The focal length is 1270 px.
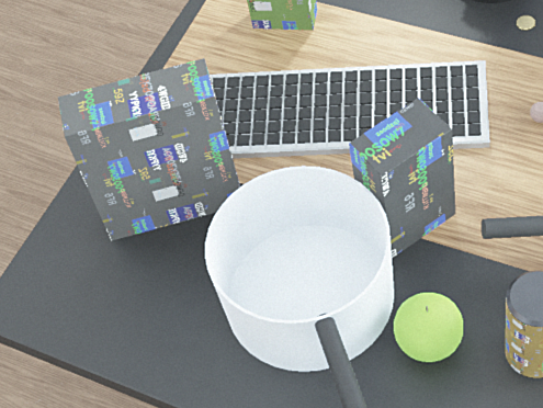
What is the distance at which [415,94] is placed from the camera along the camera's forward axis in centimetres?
158.6

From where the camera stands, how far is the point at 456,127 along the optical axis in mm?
1548

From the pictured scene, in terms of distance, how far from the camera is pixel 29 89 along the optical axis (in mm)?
2630

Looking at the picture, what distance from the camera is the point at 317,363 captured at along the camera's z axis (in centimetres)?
139.3

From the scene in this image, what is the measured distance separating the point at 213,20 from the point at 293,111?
0.215 meters

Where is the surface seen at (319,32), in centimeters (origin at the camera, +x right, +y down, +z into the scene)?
(6.4, -22.8, 169.0)

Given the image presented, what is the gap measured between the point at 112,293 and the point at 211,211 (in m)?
0.155

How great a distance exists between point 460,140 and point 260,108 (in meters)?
0.256

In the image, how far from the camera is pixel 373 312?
4.490 feet

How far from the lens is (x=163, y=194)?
149.6 cm

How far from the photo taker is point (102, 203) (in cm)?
148.4

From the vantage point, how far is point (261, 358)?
141.7cm

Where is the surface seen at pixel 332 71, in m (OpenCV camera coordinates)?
(0.078, -0.169, 1.626)

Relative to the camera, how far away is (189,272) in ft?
4.936

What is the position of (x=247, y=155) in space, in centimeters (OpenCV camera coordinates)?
(-3.0, -6.1, 158.1)
